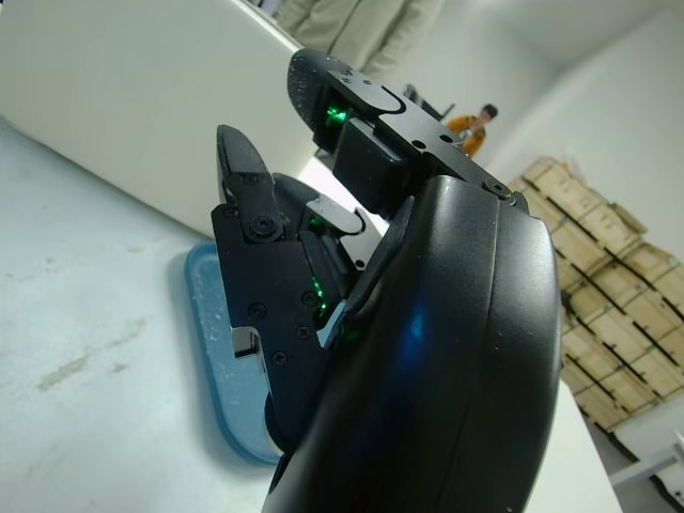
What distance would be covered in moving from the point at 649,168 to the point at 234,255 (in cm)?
339.3

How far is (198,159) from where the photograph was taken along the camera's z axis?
255 millimetres

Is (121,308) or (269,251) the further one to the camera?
(121,308)

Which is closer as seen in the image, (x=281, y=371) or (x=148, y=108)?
(x=281, y=371)

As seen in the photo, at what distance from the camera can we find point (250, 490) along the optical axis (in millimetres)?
181

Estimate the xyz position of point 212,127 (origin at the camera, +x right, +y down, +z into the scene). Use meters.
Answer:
(-0.090, -0.094, 0.243)

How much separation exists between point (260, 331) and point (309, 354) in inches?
0.49

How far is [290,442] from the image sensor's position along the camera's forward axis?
6.5 centimetres

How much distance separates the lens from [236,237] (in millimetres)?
85

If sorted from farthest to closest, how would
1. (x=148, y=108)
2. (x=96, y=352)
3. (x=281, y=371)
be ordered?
(x=148, y=108)
(x=96, y=352)
(x=281, y=371)

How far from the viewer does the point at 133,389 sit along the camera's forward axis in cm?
17.9

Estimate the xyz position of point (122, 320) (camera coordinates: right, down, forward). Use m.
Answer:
(-0.130, 0.043, 0.200)

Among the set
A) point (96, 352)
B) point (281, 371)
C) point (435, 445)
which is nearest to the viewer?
point (435, 445)

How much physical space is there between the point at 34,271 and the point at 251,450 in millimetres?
166

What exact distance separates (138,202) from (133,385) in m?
0.16

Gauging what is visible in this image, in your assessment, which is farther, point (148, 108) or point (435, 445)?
point (148, 108)

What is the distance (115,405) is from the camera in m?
0.17

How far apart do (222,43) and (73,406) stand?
0.23 meters

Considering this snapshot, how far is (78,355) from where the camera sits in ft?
0.57

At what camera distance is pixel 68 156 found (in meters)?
0.25

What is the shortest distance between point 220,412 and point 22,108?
260 mm

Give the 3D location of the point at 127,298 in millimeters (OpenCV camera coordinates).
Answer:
(-134, 31, 211)

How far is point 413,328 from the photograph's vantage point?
55 mm
